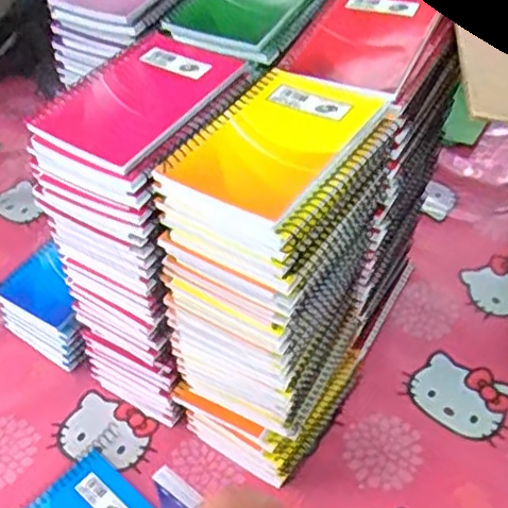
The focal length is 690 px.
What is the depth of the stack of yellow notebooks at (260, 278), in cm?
50.9
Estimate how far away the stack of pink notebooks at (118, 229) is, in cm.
54.8
